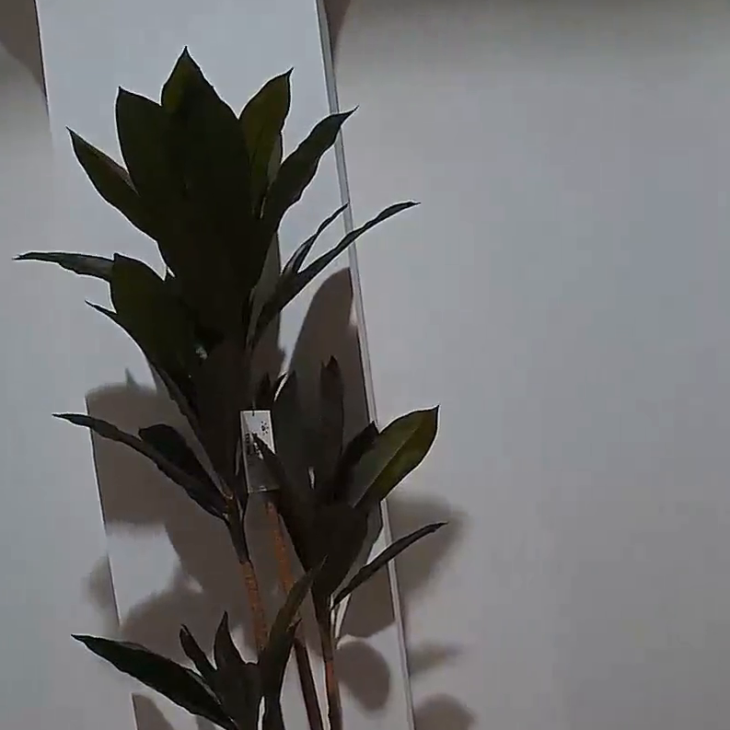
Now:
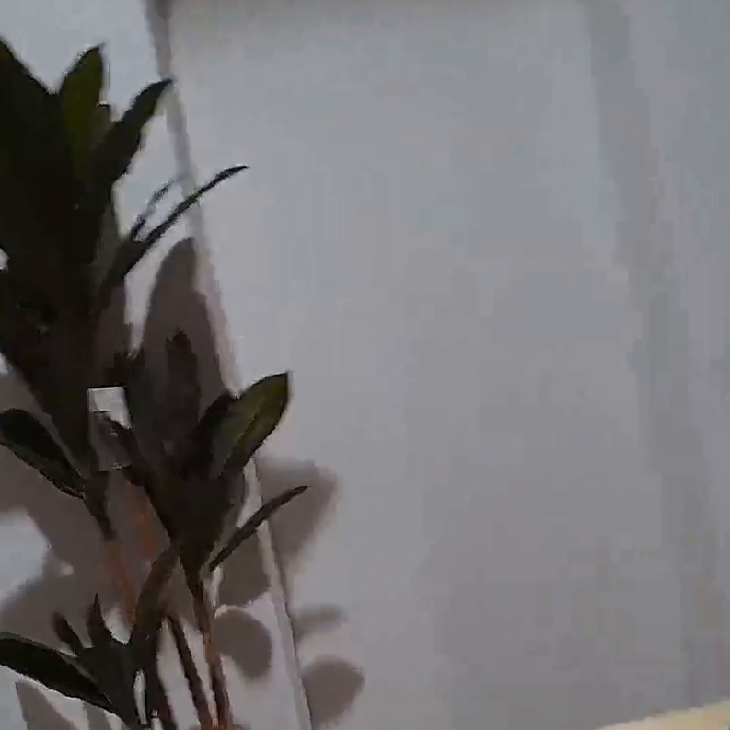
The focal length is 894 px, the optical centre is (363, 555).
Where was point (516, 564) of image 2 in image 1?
[641, 618]
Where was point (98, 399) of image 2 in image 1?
[249, 422]
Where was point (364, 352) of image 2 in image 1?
[504, 393]
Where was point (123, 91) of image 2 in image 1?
[302, 121]
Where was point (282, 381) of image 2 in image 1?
[429, 417]
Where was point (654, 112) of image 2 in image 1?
out of view
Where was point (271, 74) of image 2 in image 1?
[434, 112]
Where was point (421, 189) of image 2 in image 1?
[574, 235]
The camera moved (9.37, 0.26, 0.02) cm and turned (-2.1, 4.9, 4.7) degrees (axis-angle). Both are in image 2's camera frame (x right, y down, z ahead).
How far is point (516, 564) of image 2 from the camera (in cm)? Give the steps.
Match in image 1: (641, 618)
Lens distortion: small
Corrected for the turn = (641, 618) rotated by (2.1, -4.9, -4.7) degrees = (562, 565)
Parallax in x = 562 - 516 = 46 px
Pixels from centre = 562 - 363 = 199 px
Depth = (focal length * move right - pixels from centre * move ahead) / parallax = (894 * 9.37 - 199 * 0.02) / 46 = (8376.78 - 3.98) / 46 = 8372.8 / 46 = 182.0 cm
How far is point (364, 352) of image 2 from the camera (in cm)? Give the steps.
Match in image 1: (504, 393)
Lens distortion: small
Corrected for the turn = (504, 393) rotated by (2.1, -4.9, -4.7) degrees = (412, 353)
Parallax in x = 412 - 364 = 48 px
Pixels from centre = 412 - 363 = 49 px
Depth = (focal length * move right - pixels from centre * move ahead) / parallax = (894 * 9.37 - 49 * 0.02) / 48 = (8376.78 - 0.98) / 48 = 8375.8 / 48 = 174.5 cm
